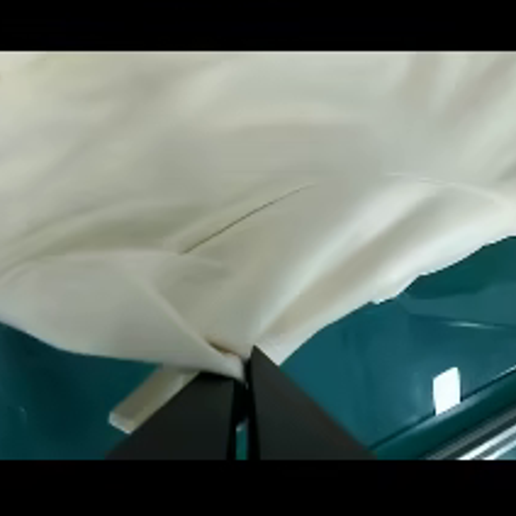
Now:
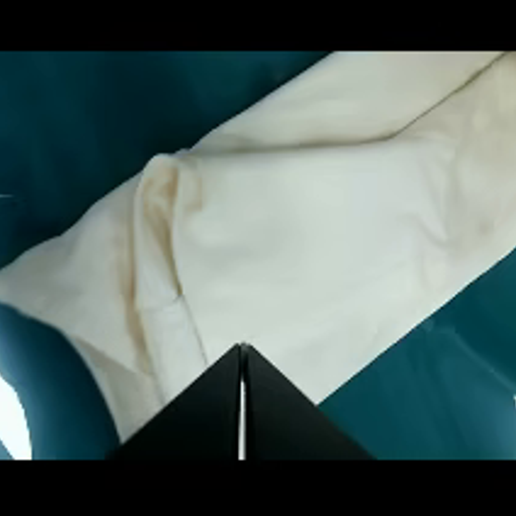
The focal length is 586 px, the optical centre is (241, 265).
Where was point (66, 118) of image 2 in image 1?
out of view
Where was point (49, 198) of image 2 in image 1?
out of view
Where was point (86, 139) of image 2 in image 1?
out of view
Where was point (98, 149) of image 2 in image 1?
out of view
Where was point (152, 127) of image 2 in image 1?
out of view
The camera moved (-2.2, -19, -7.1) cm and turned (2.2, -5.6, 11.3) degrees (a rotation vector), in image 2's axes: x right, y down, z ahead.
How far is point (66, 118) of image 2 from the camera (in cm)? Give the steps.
Match in image 1: out of view, so can't triangulate
Depth ≈ 30.0 cm
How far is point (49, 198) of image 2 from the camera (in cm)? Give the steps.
Match in image 1: out of view, so can't triangulate
Depth ≈ 30.3 cm
